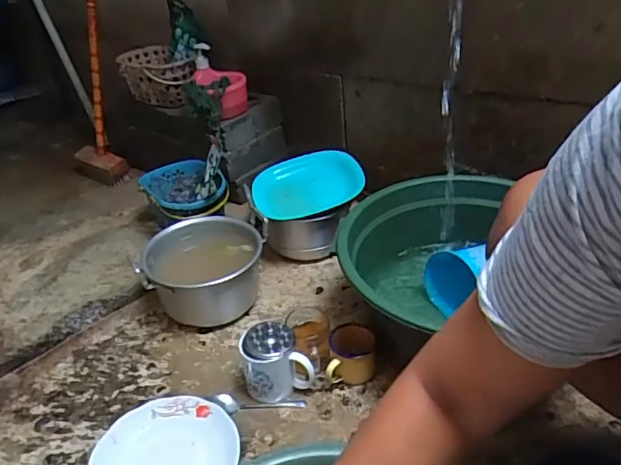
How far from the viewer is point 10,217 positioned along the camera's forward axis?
1271 millimetres

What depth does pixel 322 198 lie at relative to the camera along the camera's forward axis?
101.2 centimetres

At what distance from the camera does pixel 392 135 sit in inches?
42.74

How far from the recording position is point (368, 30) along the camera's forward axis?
95.9 cm

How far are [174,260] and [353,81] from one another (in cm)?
51.5

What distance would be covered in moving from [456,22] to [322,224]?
0.449m

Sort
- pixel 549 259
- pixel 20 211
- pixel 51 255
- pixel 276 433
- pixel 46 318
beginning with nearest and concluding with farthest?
pixel 549 259 → pixel 276 433 → pixel 46 318 → pixel 51 255 → pixel 20 211

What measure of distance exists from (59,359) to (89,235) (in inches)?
13.98

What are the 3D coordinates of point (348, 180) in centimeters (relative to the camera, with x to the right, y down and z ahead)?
(7.7, -10.6, 103.6)

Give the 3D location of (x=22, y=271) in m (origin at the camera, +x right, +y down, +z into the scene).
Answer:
(-0.609, 0.083, 1.075)

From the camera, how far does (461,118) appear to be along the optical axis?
958 millimetres

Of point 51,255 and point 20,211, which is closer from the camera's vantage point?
point 51,255

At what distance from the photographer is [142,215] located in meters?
1.234

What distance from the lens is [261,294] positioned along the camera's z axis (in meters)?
1.000

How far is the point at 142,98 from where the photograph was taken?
4.243 feet

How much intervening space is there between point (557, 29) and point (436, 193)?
32.6cm

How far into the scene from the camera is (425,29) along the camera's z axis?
0.891 meters

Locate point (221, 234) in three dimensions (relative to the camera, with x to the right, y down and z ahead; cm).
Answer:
(-17.4, 0.3, 99.6)

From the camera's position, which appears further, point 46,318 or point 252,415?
point 46,318

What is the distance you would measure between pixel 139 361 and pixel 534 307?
0.727m

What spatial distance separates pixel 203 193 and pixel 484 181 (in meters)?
0.549

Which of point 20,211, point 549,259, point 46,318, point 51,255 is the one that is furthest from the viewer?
point 20,211
